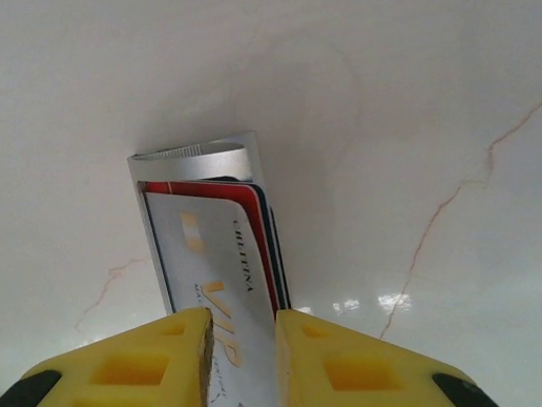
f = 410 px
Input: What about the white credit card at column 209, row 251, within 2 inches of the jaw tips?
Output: Yes.
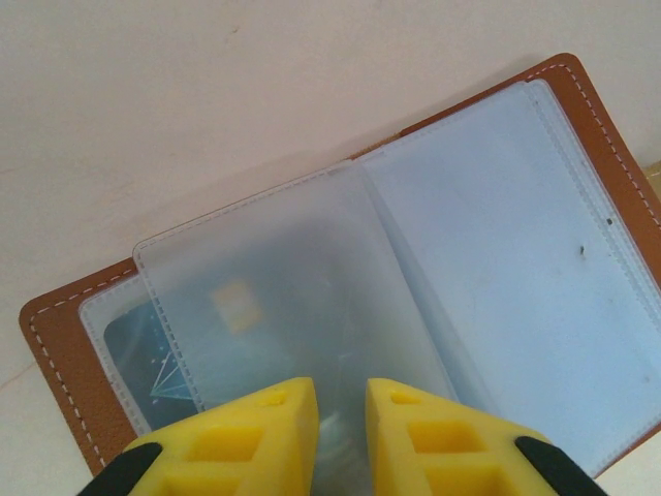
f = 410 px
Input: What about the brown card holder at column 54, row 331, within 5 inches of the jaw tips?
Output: Yes.
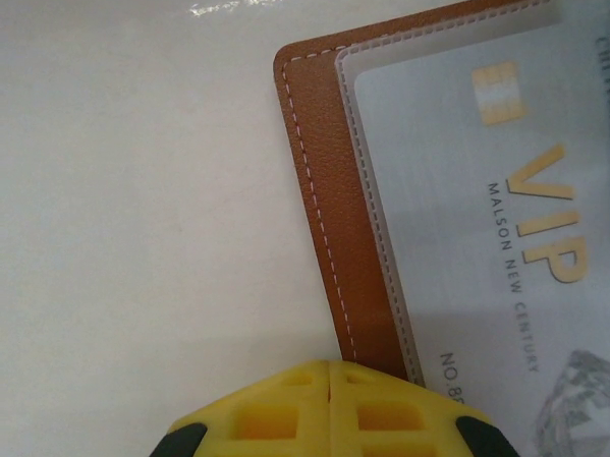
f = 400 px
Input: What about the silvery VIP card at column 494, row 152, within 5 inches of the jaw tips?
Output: Yes.
